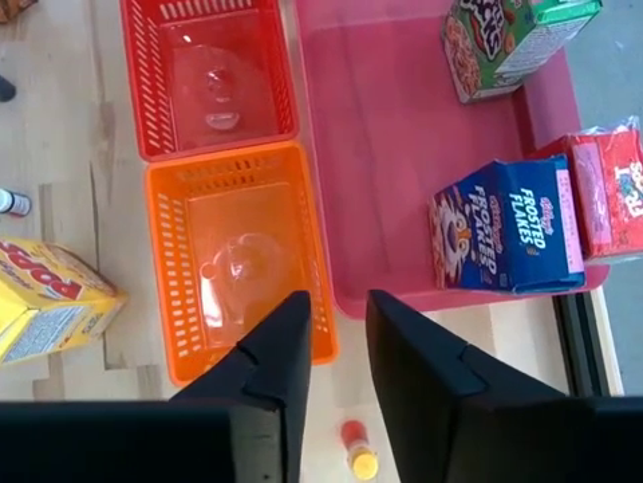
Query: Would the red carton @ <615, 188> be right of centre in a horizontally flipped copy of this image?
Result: No.
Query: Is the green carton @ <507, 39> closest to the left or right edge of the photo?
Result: Right.
